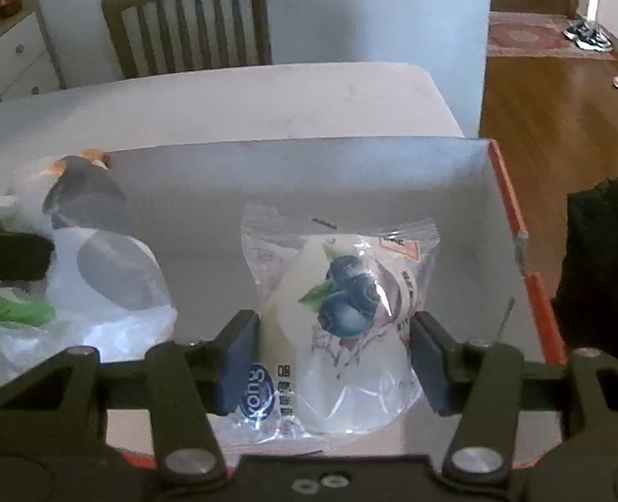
Does the point at (381, 401) lie farther from the camera than the point at (59, 7)?
Nope
From the camera, how far is the point at (233, 265)? Roughly is fine. Tell me briefly.
Roughly 373 mm from the viewpoint.
Where in the image can you see the blueberry snack packet? Answer n/a if you can't see it.
(341, 317)
